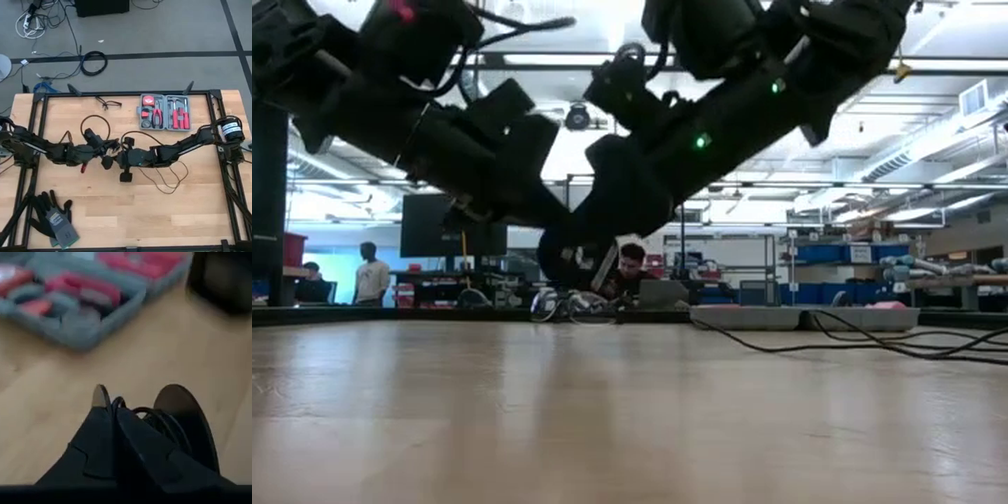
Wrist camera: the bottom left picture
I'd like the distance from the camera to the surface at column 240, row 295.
0.131 m
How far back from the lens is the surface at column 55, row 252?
0.425 m
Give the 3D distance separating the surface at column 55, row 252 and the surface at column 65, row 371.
0.232 m
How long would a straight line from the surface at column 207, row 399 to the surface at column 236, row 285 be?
0.153 m
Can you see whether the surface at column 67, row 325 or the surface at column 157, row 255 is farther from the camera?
the surface at column 157, row 255
